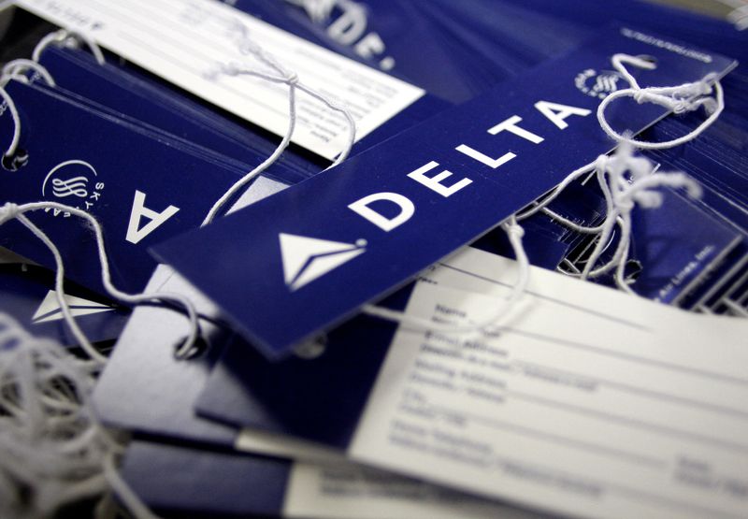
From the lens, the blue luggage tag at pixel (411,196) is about 21.1 cm away.
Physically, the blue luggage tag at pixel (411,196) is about 12.5 cm in length.
